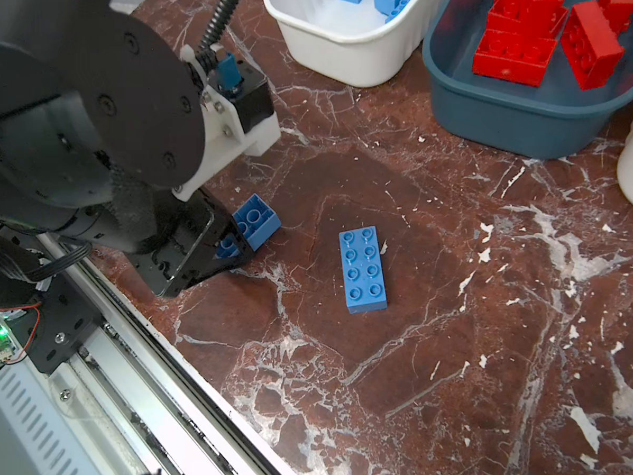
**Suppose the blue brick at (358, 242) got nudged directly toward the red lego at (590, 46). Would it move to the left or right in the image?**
right

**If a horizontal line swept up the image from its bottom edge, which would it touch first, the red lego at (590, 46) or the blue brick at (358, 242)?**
the blue brick

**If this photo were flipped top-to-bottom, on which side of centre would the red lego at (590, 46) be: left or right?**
right

